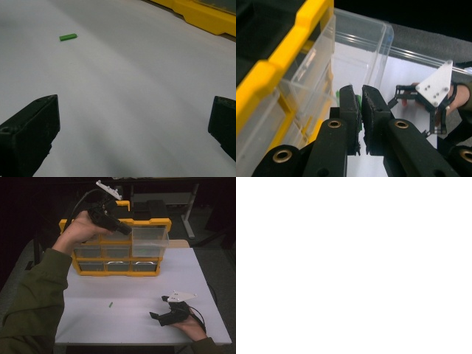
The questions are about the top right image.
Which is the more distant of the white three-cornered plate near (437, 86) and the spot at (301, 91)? The white three-cornered plate near (437, 86)
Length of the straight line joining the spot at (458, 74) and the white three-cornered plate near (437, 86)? 121.4 centimetres
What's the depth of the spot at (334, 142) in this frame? 6.0 centimetres
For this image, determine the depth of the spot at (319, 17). 17.6 centimetres
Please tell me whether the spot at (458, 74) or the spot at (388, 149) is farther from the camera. The spot at (458, 74)
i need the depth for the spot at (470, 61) 128.5 centimetres
